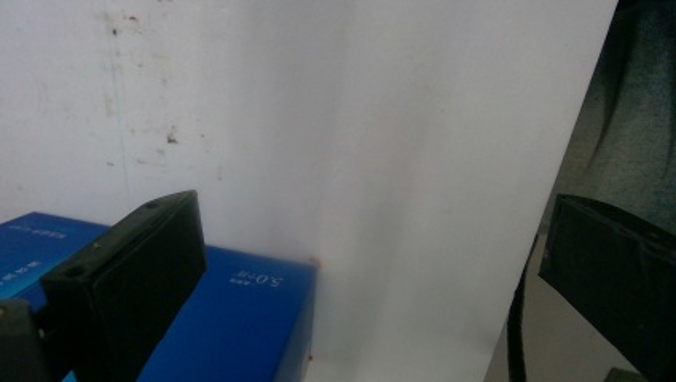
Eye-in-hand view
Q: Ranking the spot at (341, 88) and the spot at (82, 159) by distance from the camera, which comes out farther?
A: It's the spot at (82, 159).
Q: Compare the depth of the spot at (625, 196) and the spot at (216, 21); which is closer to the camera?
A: The spot at (216, 21) is in front.
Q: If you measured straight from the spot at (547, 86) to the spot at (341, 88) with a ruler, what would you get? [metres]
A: Best guess: 0.119m.
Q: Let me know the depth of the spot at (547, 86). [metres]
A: 0.196m from the camera.
